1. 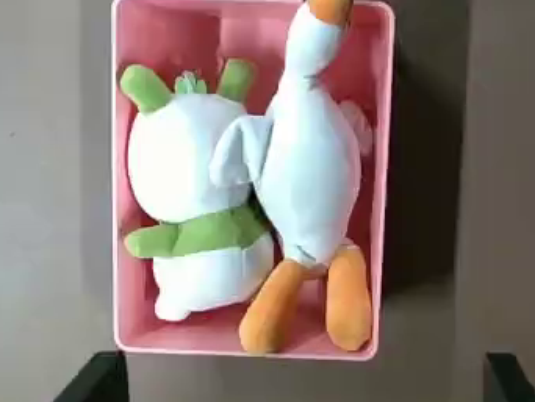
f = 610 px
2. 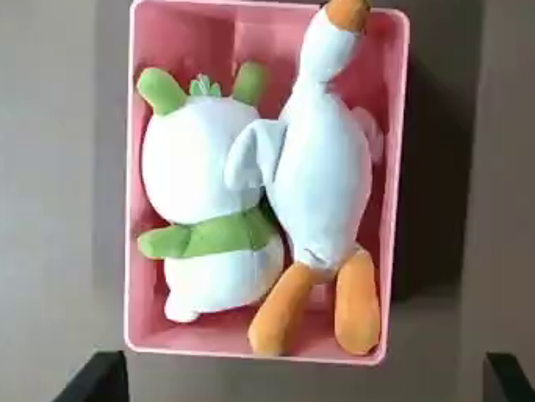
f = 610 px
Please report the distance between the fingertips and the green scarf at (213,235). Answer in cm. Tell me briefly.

Roughly 39.9 centimeters.

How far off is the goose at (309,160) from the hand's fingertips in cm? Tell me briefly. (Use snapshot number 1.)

The goose at (309,160) is 38.2 centimeters away.

